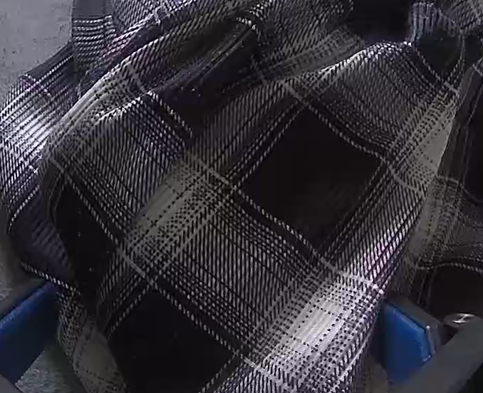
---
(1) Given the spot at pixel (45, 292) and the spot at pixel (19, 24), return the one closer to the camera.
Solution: spot at pixel (45, 292)
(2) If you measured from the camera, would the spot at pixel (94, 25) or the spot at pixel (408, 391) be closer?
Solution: spot at pixel (408, 391)
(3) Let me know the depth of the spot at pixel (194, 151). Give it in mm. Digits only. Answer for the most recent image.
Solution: 123
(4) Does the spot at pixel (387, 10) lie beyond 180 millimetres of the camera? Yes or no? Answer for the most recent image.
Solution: No.
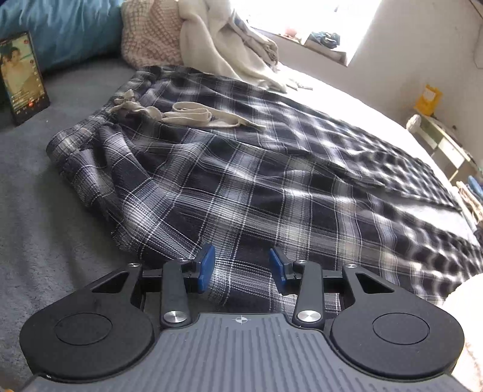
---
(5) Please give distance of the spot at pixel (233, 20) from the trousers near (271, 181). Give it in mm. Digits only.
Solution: 527
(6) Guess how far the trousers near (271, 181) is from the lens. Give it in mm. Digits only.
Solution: 234
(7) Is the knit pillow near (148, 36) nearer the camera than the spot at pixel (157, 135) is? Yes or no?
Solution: No.
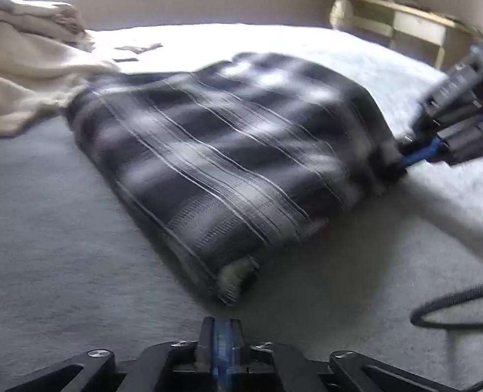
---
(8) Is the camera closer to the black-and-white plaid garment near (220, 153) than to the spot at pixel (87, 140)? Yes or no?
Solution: Yes.
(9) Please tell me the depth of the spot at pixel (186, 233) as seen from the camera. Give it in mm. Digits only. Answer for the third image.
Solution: 182
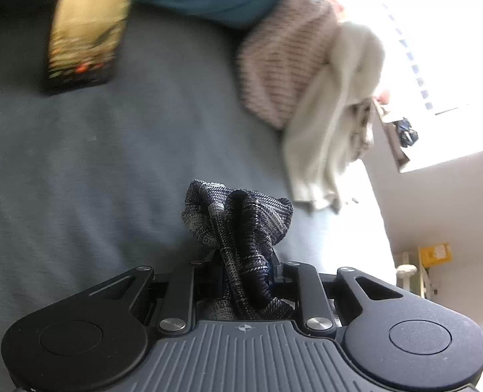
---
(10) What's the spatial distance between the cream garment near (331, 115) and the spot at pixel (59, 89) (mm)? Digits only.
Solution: 394
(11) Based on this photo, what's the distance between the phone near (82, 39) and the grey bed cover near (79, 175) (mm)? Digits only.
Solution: 110
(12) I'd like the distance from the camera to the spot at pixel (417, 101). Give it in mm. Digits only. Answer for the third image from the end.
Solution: 1408
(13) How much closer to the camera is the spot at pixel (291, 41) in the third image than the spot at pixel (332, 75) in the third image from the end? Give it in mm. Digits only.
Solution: 633
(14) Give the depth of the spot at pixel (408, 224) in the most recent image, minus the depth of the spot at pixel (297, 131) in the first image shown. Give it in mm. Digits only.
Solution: 1520
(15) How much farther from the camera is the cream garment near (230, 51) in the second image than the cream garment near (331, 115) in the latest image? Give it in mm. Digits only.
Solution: 80
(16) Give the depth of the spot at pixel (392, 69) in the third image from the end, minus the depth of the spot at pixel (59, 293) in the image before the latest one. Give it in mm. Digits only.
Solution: 1138
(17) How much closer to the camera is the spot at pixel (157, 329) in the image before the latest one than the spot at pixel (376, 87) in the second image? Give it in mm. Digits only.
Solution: 1285
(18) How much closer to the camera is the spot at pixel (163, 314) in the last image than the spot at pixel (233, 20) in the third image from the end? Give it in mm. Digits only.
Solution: 411
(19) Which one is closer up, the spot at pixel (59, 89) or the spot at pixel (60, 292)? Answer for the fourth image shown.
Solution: spot at pixel (60, 292)
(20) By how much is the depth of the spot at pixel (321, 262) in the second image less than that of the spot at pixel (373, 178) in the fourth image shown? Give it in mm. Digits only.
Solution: 1445
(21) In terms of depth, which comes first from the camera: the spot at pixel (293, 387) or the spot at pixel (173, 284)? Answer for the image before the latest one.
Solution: spot at pixel (293, 387)
